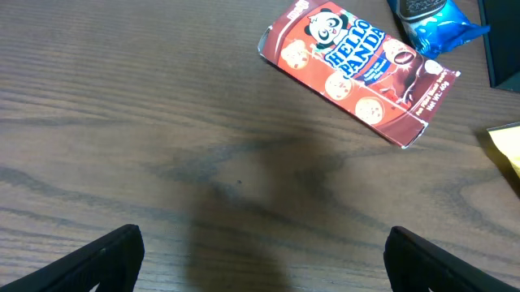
(1) I want to add a text label beside the small yellow packet @ (504, 134) on its side away from the gripper. Should it go to the right or left of the small yellow packet @ (504, 134)?
Solution: right
(2) Suppose the photo fades out column by column, beginning on the left. Is the small yellow packet @ (504, 134) gone before the middle of the picture?
Solution: no
